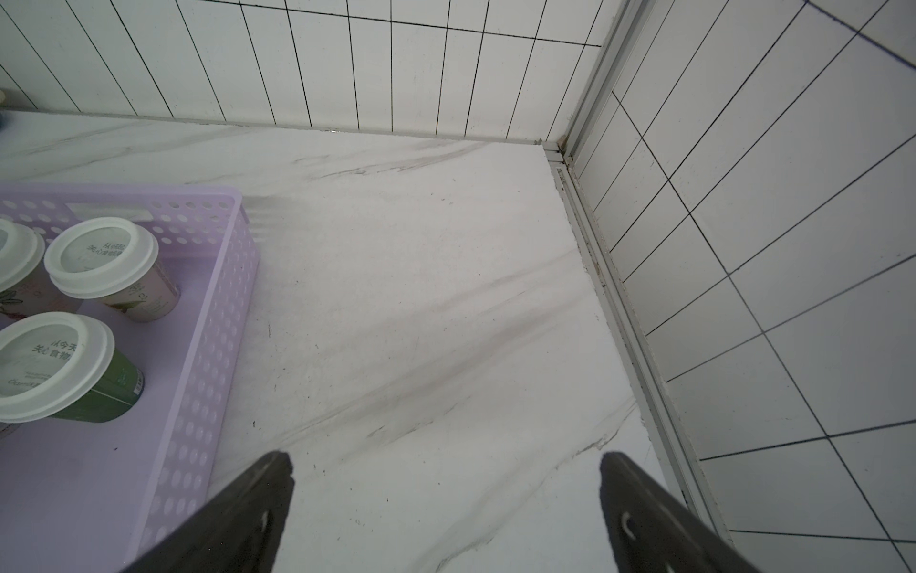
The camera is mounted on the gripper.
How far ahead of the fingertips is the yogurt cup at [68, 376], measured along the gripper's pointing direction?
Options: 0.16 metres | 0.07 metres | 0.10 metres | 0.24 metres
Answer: 0.10 metres
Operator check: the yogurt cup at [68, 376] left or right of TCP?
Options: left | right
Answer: left
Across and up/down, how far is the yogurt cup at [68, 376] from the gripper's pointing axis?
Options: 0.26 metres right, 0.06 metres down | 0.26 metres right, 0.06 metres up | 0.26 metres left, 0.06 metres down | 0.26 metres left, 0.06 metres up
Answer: 0.26 metres left, 0.06 metres down
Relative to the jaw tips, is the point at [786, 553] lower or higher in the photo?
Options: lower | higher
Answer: lower
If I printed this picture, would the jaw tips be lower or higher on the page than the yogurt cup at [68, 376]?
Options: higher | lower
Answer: lower
